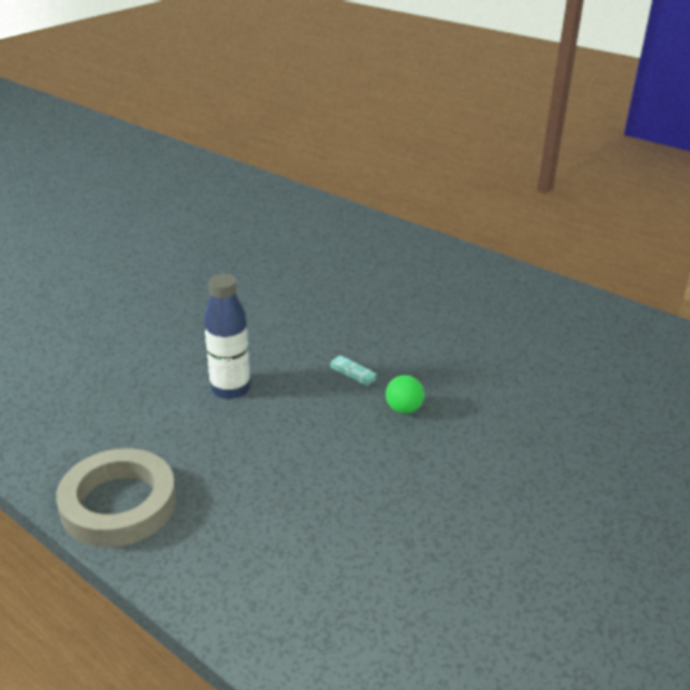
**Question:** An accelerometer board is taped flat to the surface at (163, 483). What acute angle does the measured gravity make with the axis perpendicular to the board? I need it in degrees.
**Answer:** 1

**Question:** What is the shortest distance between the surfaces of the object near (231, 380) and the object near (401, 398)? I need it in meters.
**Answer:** 0.163

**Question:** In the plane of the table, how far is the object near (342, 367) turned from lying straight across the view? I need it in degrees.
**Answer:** 40

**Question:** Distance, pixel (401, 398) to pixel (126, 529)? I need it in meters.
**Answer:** 0.330

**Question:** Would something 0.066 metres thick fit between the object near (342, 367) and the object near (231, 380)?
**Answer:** yes

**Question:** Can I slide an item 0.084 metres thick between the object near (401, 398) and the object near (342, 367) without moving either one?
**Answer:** no

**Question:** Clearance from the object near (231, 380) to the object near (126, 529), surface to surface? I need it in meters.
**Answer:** 0.136

